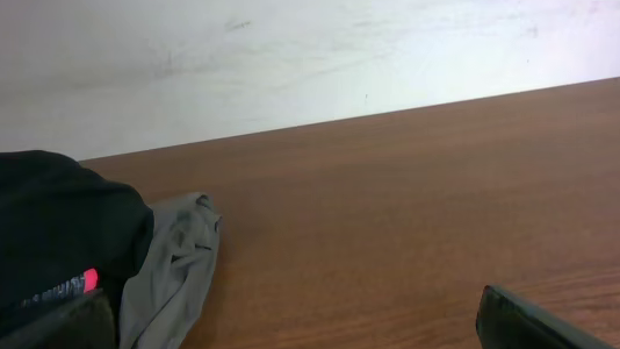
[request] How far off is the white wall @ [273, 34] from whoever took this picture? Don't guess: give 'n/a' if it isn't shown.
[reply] Approximately 55.1 centimeters
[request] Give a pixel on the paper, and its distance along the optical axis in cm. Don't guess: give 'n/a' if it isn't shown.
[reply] n/a
